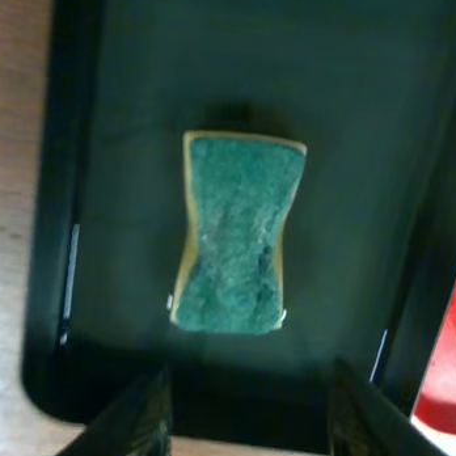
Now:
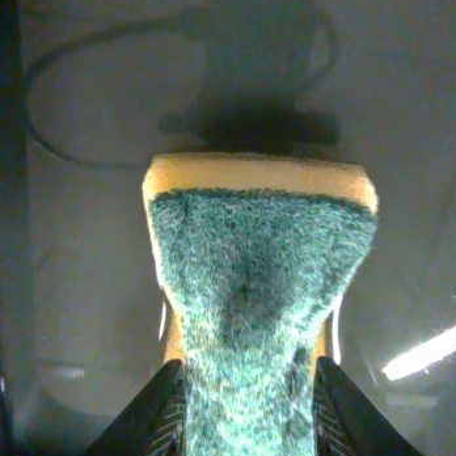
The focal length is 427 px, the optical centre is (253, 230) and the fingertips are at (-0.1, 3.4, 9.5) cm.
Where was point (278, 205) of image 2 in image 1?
[256, 141]
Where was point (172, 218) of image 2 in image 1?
[202, 149]
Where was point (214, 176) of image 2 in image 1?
[223, 133]
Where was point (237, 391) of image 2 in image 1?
[230, 259]
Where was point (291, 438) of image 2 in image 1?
[261, 303]
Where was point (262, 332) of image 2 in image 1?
[246, 220]
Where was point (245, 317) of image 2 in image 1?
[237, 208]
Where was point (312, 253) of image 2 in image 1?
[273, 175]
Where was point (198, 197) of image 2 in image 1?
[216, 139]
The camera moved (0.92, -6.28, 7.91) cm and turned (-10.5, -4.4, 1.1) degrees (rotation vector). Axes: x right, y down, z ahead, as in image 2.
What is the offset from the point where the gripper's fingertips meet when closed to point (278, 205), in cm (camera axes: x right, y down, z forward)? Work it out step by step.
In image 1: (256, 141)
Lens distortion: small
Without the rotation = (256, 141) rotated by (10.5, 4.4, -1.1) degrees = (287, 54)
Shift in y = 54 - 205 = -151 px
Pixels from centre = 54 - 230 = -176 px
Depth = (focal length * move down - pixels from centre * move ahead) / shift = (427 * (-6.28) - (-176) * 7.91) / (-151) = (-2681.56 - (-1392.16)) / (-151) = -1289.4 / (-151) = 8.5 cm
Right of the camera = (x - centre x) * depth / focal length = (278 - 253) * 8.5 / 427 = 0.5 cm
Down from the camera = (y - centre y) * depth / focal length = (205 - 230) * 8.5 / 427 = -0.5 cm
From the fingertips = (right, down, depth) - fingertips = (0.5, -0.5, 8.5) - (-0.1, 3.4, 9.5) = (0.6, -3.9, -1.0) cm
Between the fingers? no
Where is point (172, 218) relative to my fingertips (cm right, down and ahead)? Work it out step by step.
In image 1: (202, 149)
Lens distortion: small
Without the rotation = (202, 149) rotated by (10.5, 4.4, -1.1) degrees = (231, 66)
Shift in y = 66 - 218 = -152 px
Pixels from centre = 66 - 230 = -164 px
Depth = (focal length * move down - pixels from centre * move ahead) / shift = (427 * (-6.28) - (-164) * 7.91) / (-152) = (-2681.56 - (-1297.24)) / (-152) = -1384.32 / (-152) = 9.1 cm
Right of the camera = (x - centre x) * depth / focal length = (172 - 253) * 9.1 / 427 = -1.7 cm
Down from the camera = (y - centre y) * depth / focal length = (218 - 230) * 9.1 / 427 = -0.3 cm
From the fingertips = (right, down, depth) - fingertips = (-1.7, -0.3, 9.1) - (-0.1, 3.4, 9.5) = (-1.6, -3.7, -0.4) cm
Between the fingers? no
